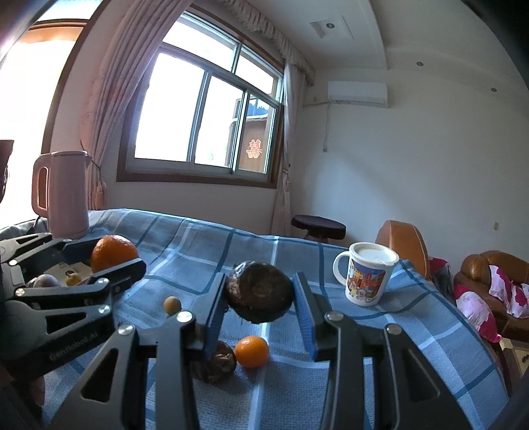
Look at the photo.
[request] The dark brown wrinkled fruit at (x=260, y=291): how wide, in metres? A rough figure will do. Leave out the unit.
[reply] 0.04
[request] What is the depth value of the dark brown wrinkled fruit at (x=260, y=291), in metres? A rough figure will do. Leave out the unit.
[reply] 0.10
